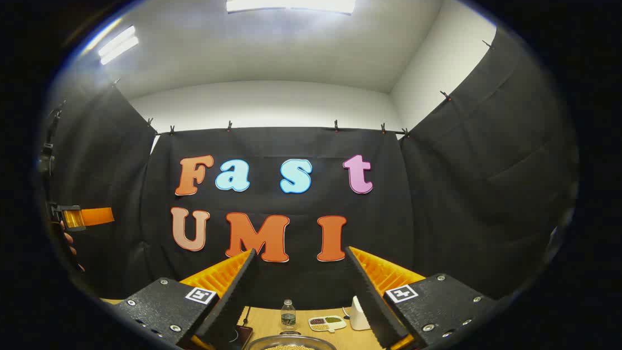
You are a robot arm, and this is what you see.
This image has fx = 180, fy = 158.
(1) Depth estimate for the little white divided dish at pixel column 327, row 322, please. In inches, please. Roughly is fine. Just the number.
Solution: 21
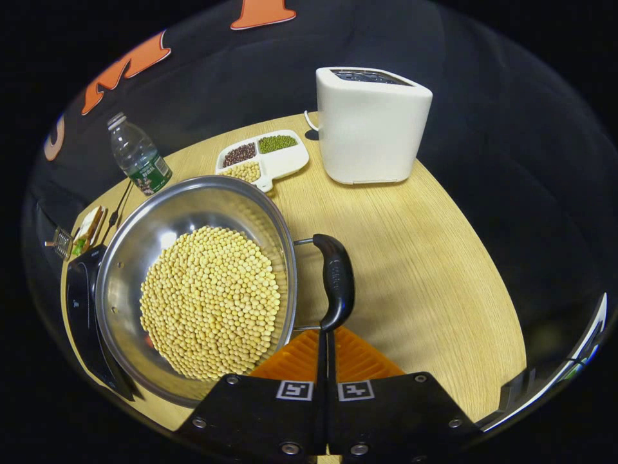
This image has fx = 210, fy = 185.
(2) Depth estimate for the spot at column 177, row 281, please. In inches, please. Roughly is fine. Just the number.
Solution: 9
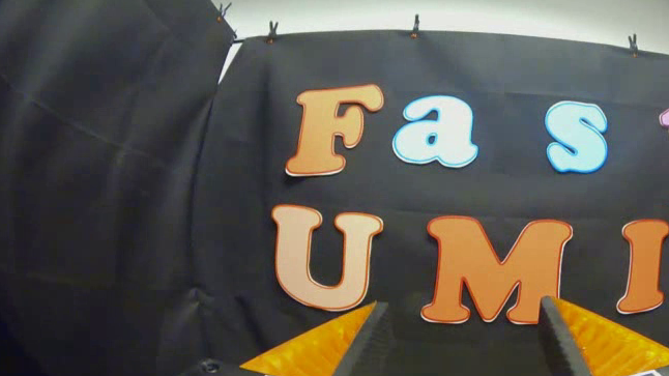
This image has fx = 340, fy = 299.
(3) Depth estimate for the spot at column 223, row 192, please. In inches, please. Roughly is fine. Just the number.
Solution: 36
